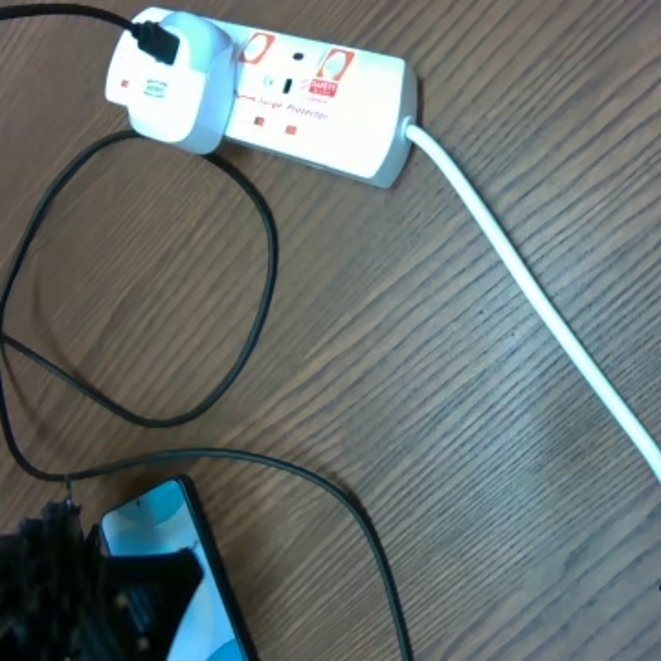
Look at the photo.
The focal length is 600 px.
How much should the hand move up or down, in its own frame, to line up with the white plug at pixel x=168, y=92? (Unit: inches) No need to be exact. The gripper should go 2in up.
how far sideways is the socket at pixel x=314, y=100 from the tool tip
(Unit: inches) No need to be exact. 2in left, roughly.
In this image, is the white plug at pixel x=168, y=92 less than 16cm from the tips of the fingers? No.
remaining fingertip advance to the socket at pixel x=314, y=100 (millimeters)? About 266mm, forward only.
